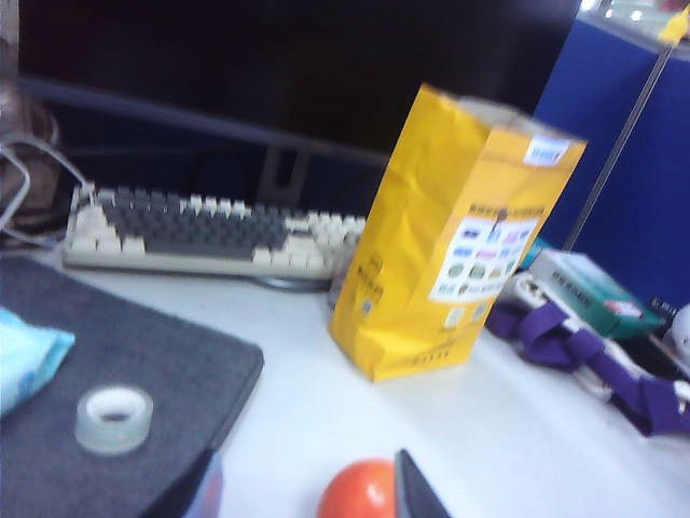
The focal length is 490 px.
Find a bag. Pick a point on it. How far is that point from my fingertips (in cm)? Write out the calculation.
Where the fingertips would meet: at (306, 456), depth ≈ 9.5 cm
Bag: at (475, 178), depth ≈ 40.0 cm
Ahead = object depth - fingertip depth = 40.0 - 9.5 = 30.5 cm
Right of the fingertips ≈ 10.9 cm
Down from the fingertips ≈ -10.5 cm
Straight-line distance = √(ahead² + right² + down²) = √(30.5² + 10.9² + (-10.5)²) = 34.0 cm
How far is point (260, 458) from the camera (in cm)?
37.4
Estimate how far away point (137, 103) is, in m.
0.503
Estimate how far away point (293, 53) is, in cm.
53.5
